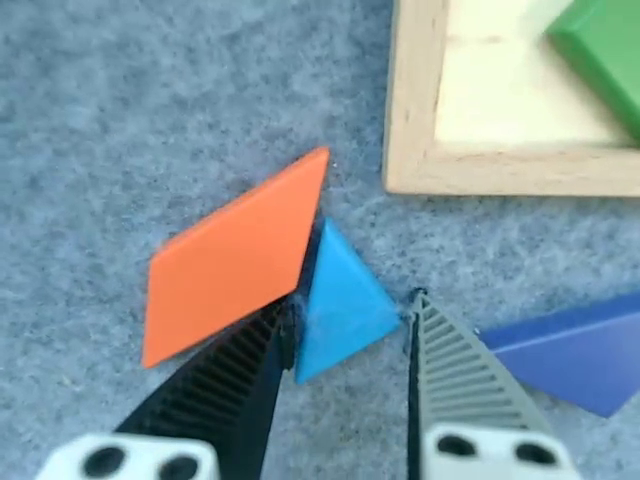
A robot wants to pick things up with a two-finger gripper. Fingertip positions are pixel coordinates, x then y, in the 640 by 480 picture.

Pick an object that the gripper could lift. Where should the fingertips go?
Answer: [[175, 199], [277, 317]]

